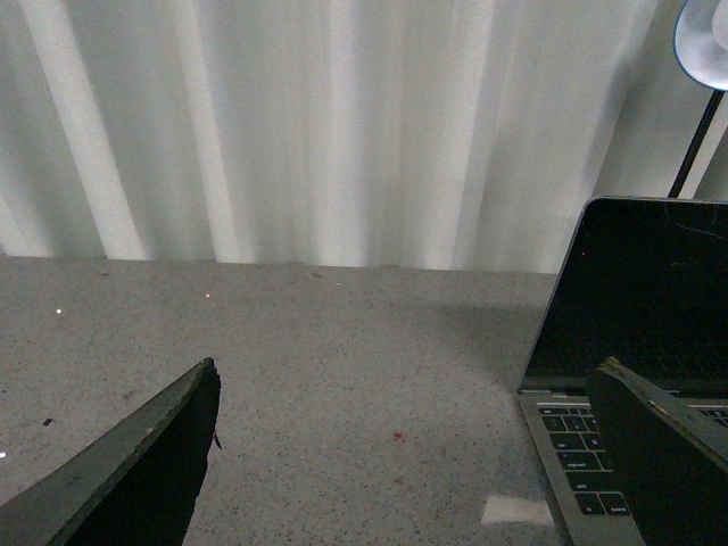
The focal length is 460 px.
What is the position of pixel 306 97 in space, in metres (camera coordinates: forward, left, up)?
(0.522, 0.066, 0.211)

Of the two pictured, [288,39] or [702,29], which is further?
[288,39]

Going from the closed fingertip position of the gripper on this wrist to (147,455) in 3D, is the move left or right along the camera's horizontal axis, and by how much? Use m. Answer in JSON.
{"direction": "left", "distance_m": 0.042}

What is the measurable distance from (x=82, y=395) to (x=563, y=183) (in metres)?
0.584

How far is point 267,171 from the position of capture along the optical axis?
0.579m

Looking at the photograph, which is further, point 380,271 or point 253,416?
point 380,271

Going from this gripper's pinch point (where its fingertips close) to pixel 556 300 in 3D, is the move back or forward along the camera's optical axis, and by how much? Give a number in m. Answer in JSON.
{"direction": "forward", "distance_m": 0.256}

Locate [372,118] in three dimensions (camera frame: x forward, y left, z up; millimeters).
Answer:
(535, -10, 190)

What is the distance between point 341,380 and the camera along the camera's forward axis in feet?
1.454

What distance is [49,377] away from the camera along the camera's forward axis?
1.417 ft

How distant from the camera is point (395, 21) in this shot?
0.485m

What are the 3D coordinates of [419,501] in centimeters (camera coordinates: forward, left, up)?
(33.8, -4.1, -16.5)

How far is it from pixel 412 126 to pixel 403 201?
98mm

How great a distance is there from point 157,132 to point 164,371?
0.992ft

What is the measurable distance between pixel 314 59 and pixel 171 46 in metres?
0.162

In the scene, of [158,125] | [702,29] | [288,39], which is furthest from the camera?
[158,125]

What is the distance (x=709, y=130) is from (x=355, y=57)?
1.317 ft

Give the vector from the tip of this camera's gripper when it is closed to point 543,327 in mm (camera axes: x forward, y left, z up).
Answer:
(274, -140, -18)

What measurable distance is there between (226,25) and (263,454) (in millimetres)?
428

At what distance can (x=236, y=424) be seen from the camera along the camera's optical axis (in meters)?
0.392

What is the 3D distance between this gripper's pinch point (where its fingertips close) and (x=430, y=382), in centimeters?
35.7

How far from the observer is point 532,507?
33.6cm

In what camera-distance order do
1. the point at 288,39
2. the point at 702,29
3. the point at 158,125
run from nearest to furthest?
the point at 702,29 → the point at 288,39 → the point at 158,125

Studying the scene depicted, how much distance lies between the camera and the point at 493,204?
61.5 cm

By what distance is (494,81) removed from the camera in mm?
501

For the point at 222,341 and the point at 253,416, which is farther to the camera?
the point at 222,341

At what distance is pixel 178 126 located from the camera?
1.821ft
